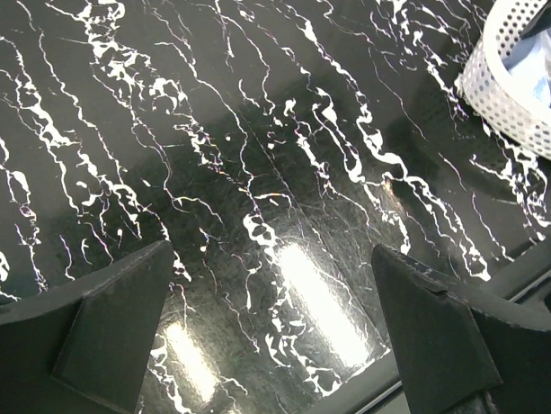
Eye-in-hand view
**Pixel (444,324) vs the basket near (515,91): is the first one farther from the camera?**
No

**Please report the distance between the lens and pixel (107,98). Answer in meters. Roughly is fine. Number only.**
0.40

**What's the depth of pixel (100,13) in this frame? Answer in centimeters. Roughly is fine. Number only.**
42

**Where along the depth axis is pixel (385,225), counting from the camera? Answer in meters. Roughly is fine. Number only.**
0.39

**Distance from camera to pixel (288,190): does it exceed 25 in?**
No

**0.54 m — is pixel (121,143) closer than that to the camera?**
Yes

